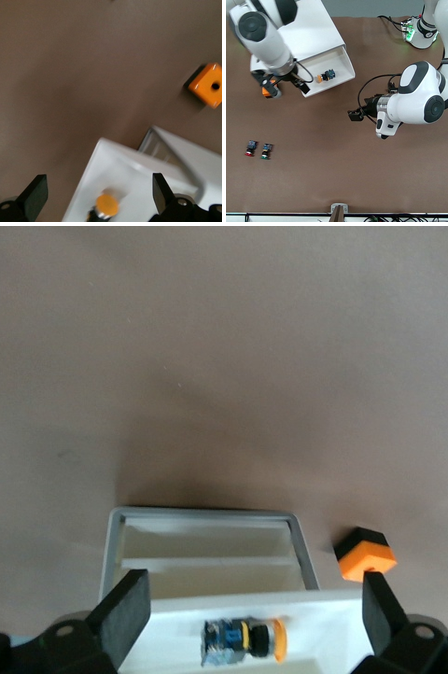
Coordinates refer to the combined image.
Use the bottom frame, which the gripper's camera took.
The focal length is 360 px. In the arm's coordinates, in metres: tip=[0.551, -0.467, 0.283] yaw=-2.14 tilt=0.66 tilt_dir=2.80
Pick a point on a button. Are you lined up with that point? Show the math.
Button: at (244, 640)
Where the gripper would land if lowered straight down: (217, 335)
Gap right in the image ≈ -0.015 m (as if seen from straight overhead; perspective puts the point's pixel right of the landing spot)
Gap up in the image ≈ -0.192 m
Image right, in the arm's axes = (cos(yaw), sin(yaw)) = (cos(-2.14), sin(-2.14)) = (-0.539, -0.842)
Image up, in the arm's axes = (-sin(yaw), cos(yaw)) = (0.842, -0.539)
Move = gap right × image right + gap up × image up = -0.015 × (-0.539, -0.842) + (-0.192) × (0.842, -0.539) = (-0.154, 0.116) m
New position = tip + move = (0.551, -0.467) + (-0.154, 0.116) = (0.397, -0.351) m
Length of the move = √((-0.154)² + 0.116²) = 0.193 m
Lined up (within 0.02 m)? 0.193 ≥ 0.02, so no
